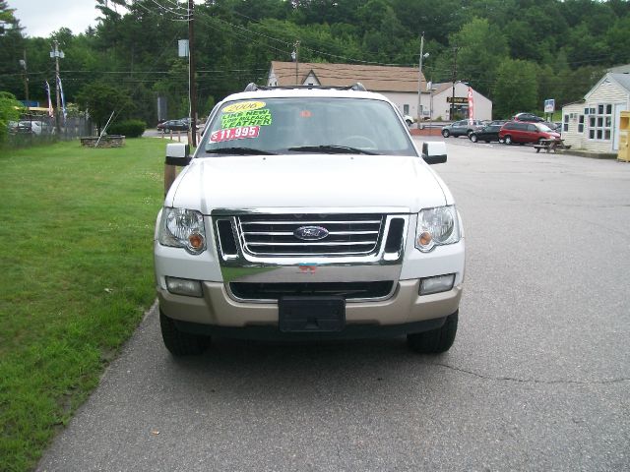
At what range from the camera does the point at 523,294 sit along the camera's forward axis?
20.8 feet

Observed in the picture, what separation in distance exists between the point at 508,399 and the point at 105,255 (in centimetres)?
518

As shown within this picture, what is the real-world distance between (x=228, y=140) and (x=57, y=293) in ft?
7.30

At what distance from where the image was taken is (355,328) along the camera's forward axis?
3852 millimetres

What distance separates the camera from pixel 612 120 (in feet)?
108

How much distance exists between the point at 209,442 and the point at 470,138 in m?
51.9

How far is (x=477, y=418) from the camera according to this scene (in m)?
3.66

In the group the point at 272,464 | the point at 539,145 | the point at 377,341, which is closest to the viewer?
the point at 272,464

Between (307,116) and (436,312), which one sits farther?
(307,116)

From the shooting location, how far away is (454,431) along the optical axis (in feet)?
11.5

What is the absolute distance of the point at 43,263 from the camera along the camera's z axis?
6.97 m

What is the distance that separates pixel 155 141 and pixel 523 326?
1483 inches

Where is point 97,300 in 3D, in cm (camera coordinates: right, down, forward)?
(-194, 57, 577)

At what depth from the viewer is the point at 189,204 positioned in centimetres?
396

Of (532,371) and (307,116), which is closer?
(532,371)

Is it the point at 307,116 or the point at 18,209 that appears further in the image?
the point at 18,209

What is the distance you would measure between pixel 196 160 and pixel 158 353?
149 cm

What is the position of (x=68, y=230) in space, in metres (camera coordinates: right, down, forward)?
(-3.37, -0.07, 8.85)

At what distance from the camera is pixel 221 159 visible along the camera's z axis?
16.0 ft

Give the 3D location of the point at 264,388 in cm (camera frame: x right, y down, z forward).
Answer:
(-32, 96, 407)

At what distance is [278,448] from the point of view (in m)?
3.30

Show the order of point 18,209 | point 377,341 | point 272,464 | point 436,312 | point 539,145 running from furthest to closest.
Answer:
1. point 539,145
2. point 18,209
3. point 377,341
4. point 436,312
5. point 272,464

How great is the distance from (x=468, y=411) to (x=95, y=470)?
2041 millimetres
